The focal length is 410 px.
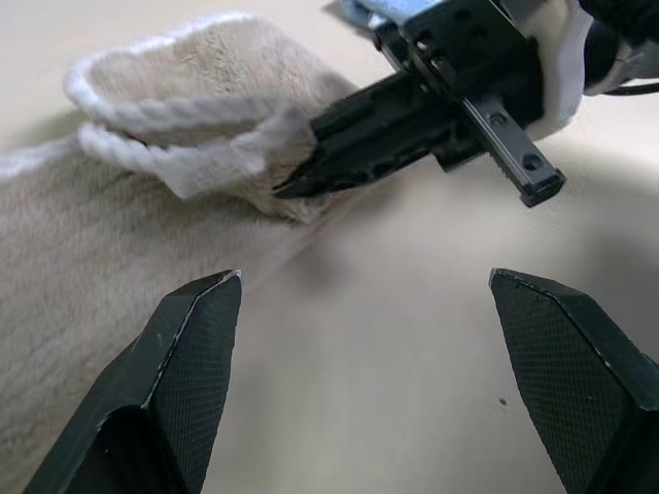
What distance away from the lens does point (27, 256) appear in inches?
5.82

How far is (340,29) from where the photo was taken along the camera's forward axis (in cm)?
34.0

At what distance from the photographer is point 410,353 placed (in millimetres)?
163

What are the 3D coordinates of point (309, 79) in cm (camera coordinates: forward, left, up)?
(19.2, 1.0, 8.0)

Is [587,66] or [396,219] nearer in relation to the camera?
[587,66]

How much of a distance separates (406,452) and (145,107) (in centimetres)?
15.2

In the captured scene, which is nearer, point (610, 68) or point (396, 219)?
point (610, 68)

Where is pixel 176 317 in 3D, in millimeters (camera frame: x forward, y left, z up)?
(71, 27, -12)

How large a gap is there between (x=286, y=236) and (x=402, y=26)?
98 millimetres

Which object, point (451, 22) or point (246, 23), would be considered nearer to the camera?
point (451, 22)

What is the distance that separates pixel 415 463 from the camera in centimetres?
13.4

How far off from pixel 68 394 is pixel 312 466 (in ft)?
0.266

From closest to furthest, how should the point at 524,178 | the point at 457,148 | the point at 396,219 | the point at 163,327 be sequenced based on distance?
the point at 163,327 → the point at 524,178 → the point at 457,148 → the point at 396,219

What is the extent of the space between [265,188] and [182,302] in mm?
92

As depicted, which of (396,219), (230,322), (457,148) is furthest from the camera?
(396,219)

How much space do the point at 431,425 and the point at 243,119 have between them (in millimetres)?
127

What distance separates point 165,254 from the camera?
0.163 m

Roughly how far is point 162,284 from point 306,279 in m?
0.058

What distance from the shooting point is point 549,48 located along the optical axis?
0.138 metres

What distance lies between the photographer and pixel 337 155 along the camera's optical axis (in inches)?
5.94

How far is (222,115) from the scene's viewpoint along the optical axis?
0.467 ft

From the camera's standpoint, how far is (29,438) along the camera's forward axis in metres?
0.119

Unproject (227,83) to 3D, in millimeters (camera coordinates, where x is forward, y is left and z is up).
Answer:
(179, 45, 73)
